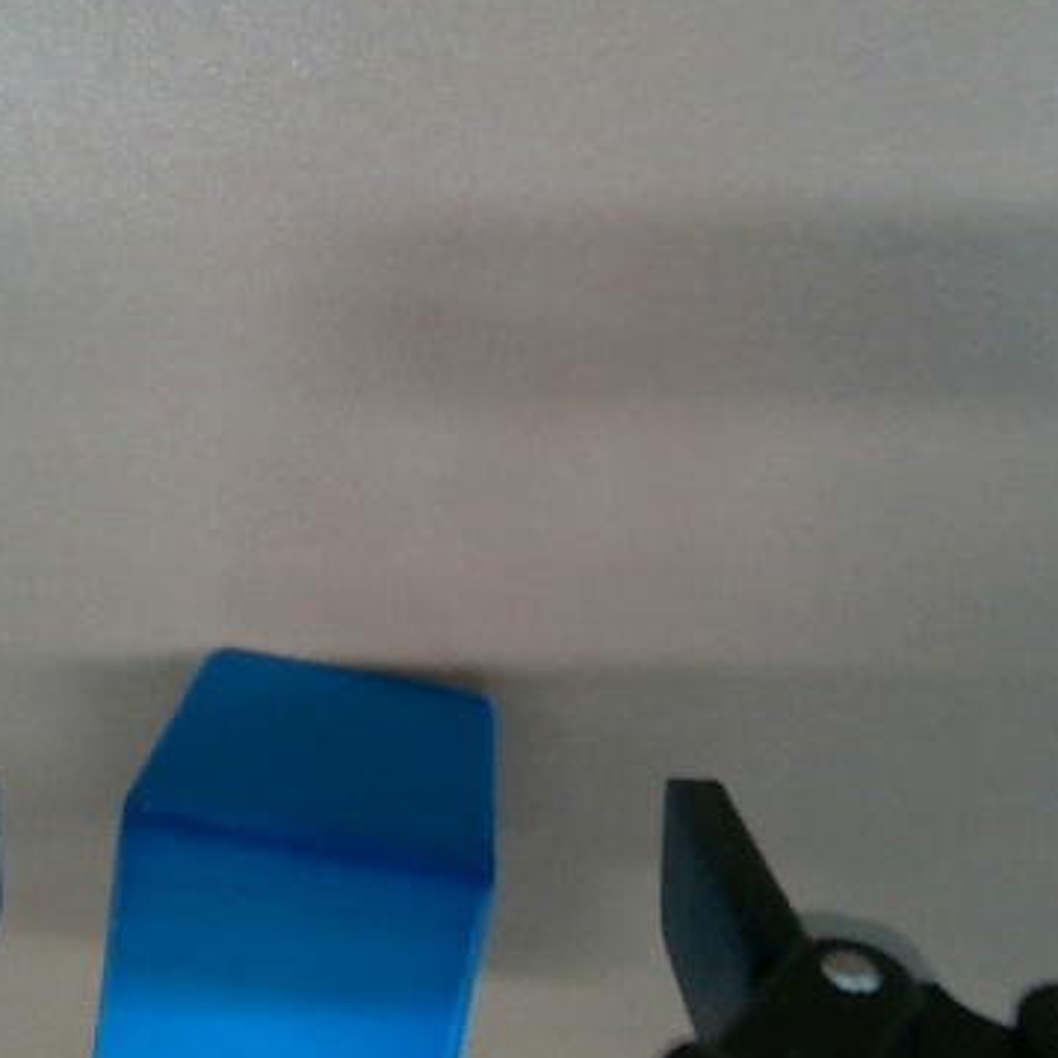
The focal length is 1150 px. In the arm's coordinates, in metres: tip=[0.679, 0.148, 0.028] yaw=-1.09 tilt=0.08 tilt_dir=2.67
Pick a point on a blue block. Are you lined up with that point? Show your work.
Blue block: pixel (308, 817)
Going straight down, the gripper lands at: (343, 808)
Error right in the picture ≈ -0.003 m
Error up in the picture ≈ 0.006 m
Picture right, in the arm's axes = (cos(yaw), sin(yaw)) = (cos(-1.09), sin(-1.09)) = (0.462, -0.887)
Picture up, in the arm's axes = (-sin(yaw), cos(yaw)) = (0.887, 0.462)
Move = error right × picture right + error up × picture up = -0.003 × (0.462, -0.887) + 0.006 × (0.887, 0.462) = (0.004, 0.005) m
Goal = tip + move = (0.679, 0.148) + (0.004, 0.005) = (0.683, 0.153) m
Length of the move = √(0.004² + 0.005²) = 0.006 m
Lined up (within 0.02 m)? 0.006 < 0.02, so yes
